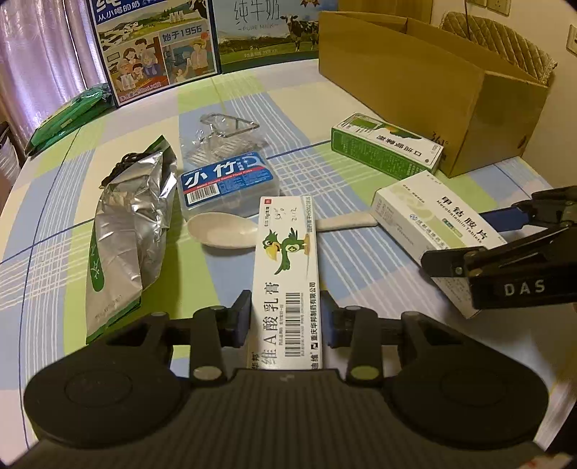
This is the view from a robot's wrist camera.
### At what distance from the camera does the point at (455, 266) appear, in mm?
140

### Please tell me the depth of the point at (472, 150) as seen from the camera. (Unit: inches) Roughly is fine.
9

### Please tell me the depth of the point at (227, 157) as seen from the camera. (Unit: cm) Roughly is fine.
26

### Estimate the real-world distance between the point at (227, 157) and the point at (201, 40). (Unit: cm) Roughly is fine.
33

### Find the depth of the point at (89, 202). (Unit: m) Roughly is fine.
0.25

